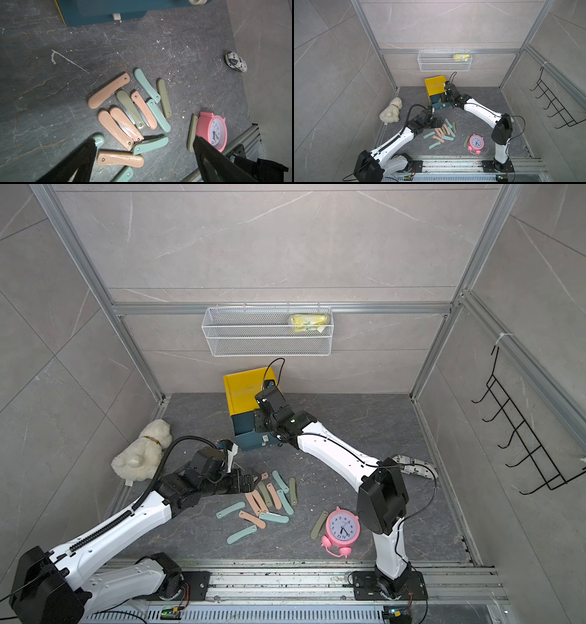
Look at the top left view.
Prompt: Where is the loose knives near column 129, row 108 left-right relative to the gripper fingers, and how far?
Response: Left: 1.4 inches

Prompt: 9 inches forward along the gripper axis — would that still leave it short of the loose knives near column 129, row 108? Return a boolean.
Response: False

